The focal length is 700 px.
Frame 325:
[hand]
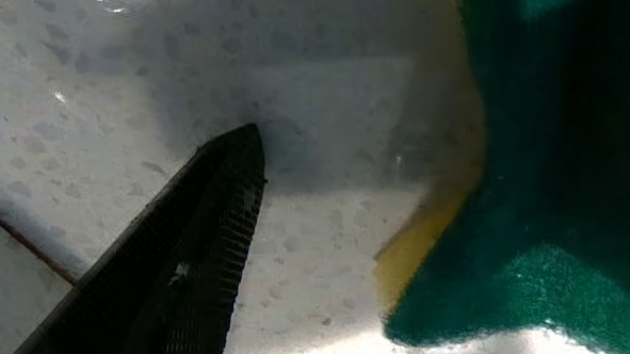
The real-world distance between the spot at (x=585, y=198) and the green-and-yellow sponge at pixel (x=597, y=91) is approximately 22 mm.
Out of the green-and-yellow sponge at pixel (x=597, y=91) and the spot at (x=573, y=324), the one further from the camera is the spot at (x=573, y=324).
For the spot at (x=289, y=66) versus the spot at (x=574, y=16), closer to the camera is the spot at (x=574, y=16).
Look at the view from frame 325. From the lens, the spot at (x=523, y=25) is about 102 mm away.
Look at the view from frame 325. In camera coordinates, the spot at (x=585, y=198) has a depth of 117 mm.
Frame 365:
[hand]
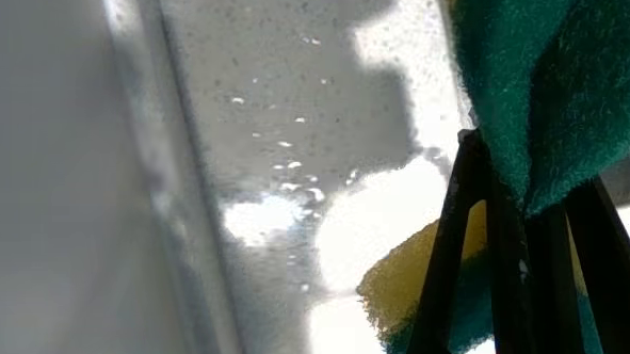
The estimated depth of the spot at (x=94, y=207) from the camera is 309 mm.
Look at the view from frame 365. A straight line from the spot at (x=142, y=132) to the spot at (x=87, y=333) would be 126 mm long.
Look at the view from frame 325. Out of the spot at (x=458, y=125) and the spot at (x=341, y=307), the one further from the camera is the spot at (x=341, y=307).
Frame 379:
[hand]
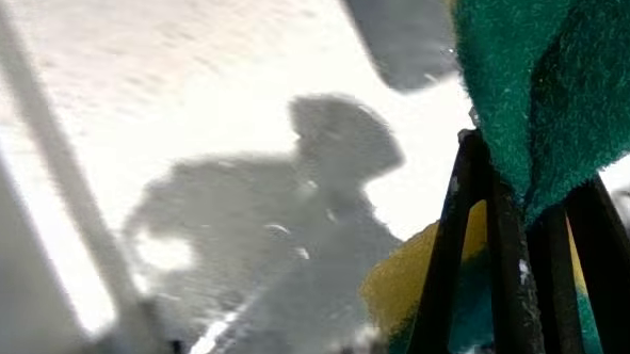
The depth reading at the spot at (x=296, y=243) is 372 mm.
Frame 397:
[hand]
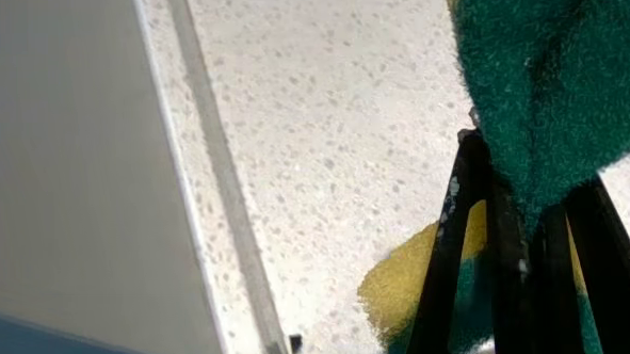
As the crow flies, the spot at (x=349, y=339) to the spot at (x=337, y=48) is 157 mm.
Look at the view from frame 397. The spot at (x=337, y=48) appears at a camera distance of 381 mm.
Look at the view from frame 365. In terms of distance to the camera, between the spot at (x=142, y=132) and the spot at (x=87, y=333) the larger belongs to the spot at (x=142, y=132).
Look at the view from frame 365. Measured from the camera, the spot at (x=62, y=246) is 274 mm away.
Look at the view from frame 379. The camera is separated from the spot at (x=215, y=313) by 368 mm.
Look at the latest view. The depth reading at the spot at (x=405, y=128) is 358 mm.
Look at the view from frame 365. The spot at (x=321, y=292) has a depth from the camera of 428 mm.
